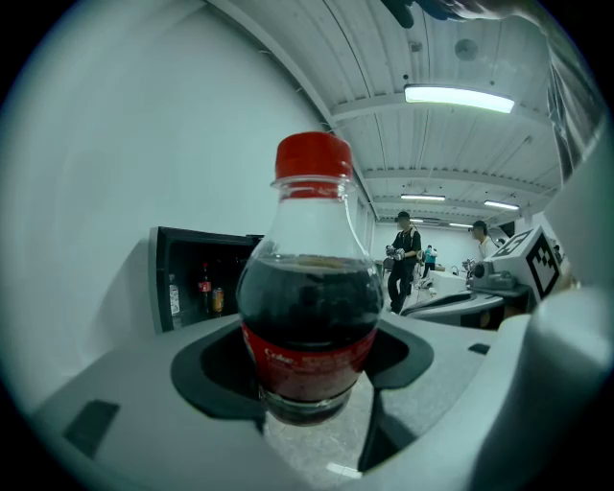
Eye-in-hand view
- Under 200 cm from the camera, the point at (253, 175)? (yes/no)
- Yes.
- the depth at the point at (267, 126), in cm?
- 96.3 cm.
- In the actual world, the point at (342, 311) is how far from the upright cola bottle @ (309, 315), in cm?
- 1.6 cm.
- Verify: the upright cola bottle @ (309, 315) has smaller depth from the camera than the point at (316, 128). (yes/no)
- Yes.
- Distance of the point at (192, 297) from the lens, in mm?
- 568 mm.
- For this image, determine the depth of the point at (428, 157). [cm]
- 198.0 cm.
